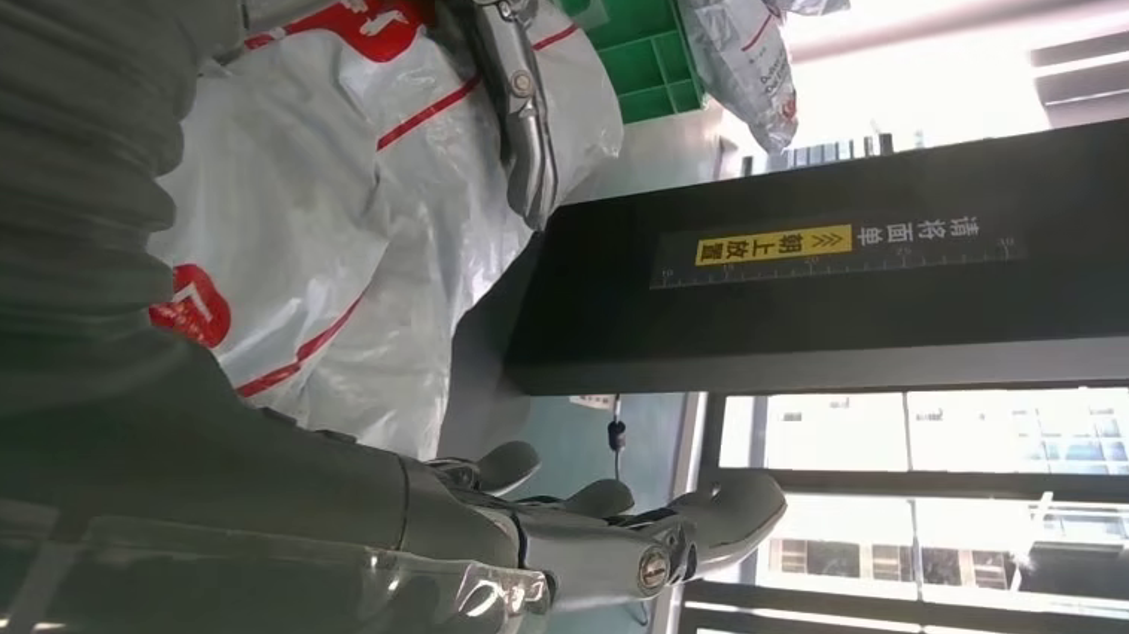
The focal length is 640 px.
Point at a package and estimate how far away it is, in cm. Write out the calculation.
Position in the image: (730, 20)
Edges: (698, 68), (782, 42)
Size in pixels = sqrt((782 - 698)^2 + (68 - 42)^2) = 88 px
True size: about 7.4 cm
Distance from the camera = focal length * true size / size in pixels = 640 * 7.4 / 88 = 53.8 cm
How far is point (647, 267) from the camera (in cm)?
41.1
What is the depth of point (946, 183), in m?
0.362
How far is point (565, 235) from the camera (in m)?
0.460
